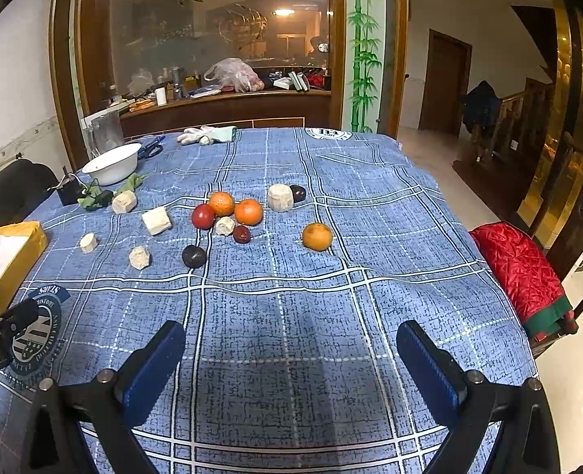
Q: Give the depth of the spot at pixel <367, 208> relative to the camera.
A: Around 34.1 cm.
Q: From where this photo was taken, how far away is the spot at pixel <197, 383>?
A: Around 15.3 cm.
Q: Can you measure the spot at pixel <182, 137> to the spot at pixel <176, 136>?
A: Around 7.2 cm.
